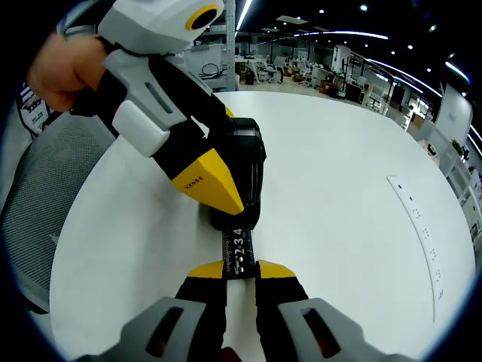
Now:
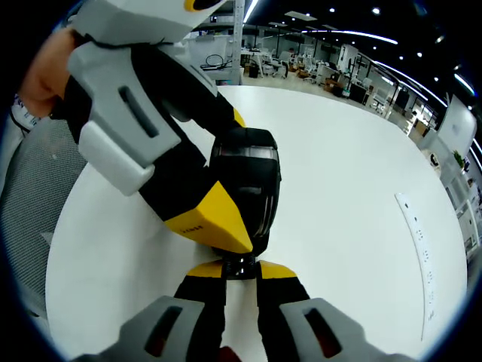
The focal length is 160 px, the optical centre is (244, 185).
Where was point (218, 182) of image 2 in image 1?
[213, 149]
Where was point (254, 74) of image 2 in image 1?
[250, 81]
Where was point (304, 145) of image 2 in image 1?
[295, 138]
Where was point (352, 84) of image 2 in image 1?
[347, 84]
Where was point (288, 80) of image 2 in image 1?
[284, 85]
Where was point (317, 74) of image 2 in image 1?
[312, 77]
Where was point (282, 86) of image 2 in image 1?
[278, 90]
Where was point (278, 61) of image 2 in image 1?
[273, 67]
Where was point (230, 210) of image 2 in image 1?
[224, 169]
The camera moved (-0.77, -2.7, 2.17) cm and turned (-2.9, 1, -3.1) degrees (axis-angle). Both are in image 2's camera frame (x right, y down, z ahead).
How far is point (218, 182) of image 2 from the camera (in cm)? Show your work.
Match in image 1: (213, 149)
Lens distortion: small
Corrected for the turn = (213, 149) rotated by (2.9, -1, 3.1) degrees = (212, 139)
Disparity in y = 139 − 182 = -43 px
Pixels from centre = 139 − 185 = -46 px
Depth = (focal length × move down − pixels from centre × move ahead) / disparity = (160 × (-2.7) − (-46) × 2.17) / (-43) = (-432 − (-99.82)) / (-43) = -332.18 / (-43) = 7.7 cm
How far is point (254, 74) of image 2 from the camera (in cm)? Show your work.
Match in image 1: (250, 81)
Lens distortion: too large to triangulate
Estimated depth ≈ 323.8 cm
